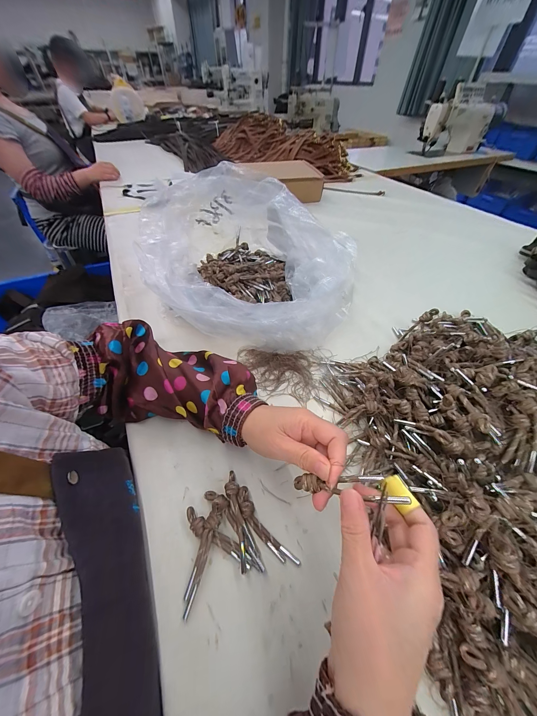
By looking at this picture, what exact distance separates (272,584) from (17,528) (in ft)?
0.71

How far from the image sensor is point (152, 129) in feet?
6.02

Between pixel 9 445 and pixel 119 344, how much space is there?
13.2 cm

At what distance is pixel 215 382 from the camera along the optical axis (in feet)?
0.87

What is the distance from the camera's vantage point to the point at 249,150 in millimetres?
1439

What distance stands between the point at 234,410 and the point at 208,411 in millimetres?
28

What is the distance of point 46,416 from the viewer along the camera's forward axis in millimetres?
226

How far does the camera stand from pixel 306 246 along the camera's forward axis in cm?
44.0

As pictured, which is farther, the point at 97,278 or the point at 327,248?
the point at 97,278

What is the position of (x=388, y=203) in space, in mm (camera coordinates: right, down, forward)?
(466, -600, 944)

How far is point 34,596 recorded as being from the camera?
0.547ft

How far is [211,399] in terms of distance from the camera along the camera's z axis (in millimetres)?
256

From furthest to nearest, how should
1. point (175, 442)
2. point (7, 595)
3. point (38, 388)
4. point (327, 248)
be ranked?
point (327, 248) > point (175, 442) > point (38, 388) > point (7, 595)

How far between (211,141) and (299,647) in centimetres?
224.6

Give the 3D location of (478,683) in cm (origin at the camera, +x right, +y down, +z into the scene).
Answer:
(16.3, 25.2, 18.9)

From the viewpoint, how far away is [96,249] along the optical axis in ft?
4.52

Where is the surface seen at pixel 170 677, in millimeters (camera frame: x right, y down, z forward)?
(-78, 256, 195)

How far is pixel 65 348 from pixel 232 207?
45.9 cm

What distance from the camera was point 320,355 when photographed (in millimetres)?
430

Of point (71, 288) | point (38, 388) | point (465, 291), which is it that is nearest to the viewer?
point (38, 388)

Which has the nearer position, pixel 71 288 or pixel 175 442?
pixel 175 442

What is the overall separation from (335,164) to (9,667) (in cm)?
159.8

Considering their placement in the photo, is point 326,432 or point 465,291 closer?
point 326,432
